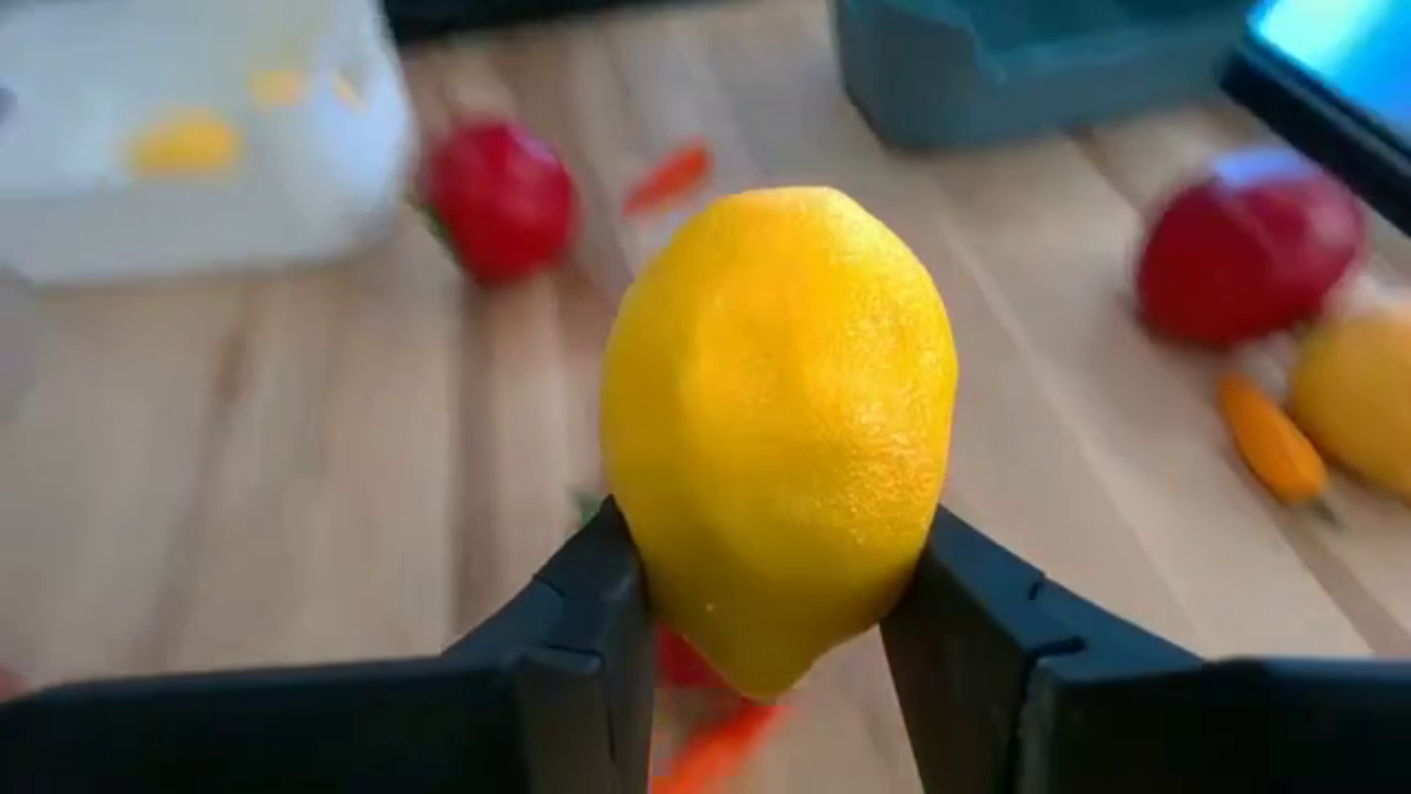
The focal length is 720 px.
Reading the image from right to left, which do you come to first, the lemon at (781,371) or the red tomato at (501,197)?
the lemon
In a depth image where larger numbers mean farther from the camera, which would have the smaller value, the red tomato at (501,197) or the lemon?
the lemon
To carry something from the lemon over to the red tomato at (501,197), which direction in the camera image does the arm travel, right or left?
left
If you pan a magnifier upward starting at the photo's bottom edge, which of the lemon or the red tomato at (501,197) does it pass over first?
the lemon
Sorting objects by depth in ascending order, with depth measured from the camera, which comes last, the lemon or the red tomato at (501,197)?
the red tomato
